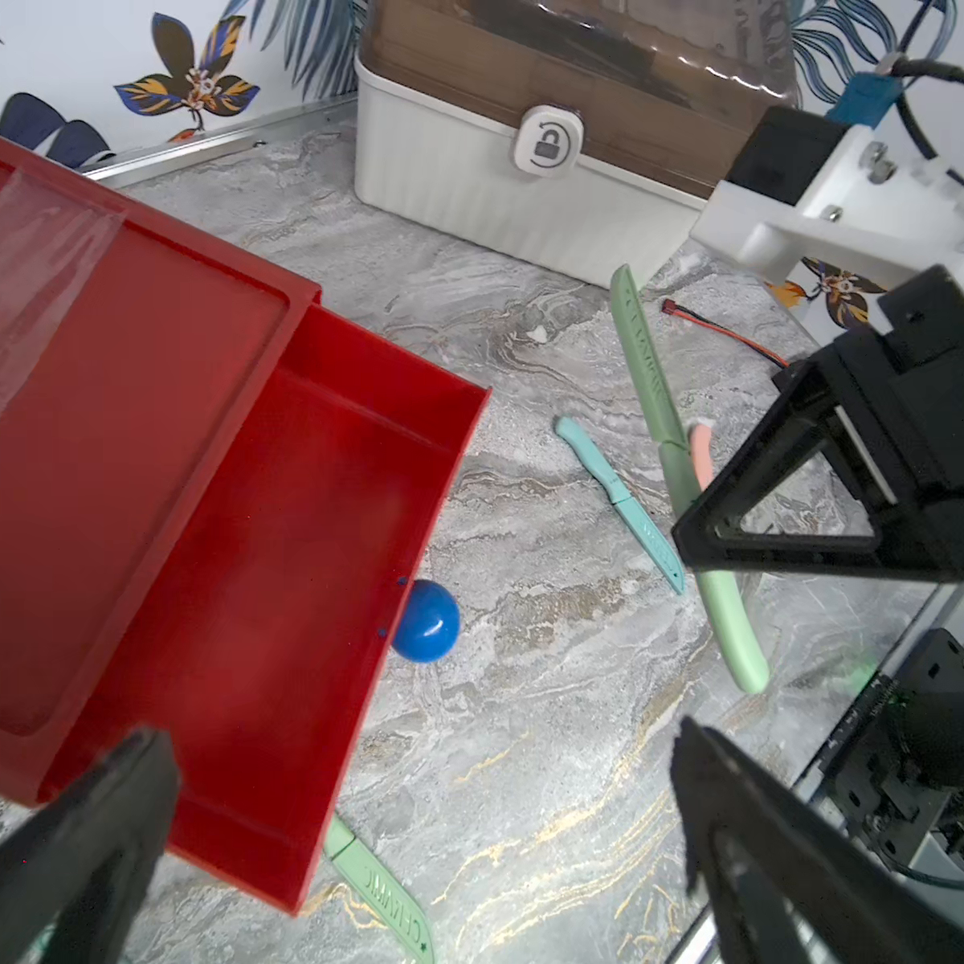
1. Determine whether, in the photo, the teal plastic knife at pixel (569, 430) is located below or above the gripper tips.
above
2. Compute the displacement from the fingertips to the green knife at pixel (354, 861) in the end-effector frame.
left 44mm, down 271mm, forward 129mm
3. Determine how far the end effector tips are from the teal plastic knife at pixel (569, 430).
414mm
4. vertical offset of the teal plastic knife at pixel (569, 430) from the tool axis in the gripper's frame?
down 110mm
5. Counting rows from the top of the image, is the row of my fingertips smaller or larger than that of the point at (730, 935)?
smaller
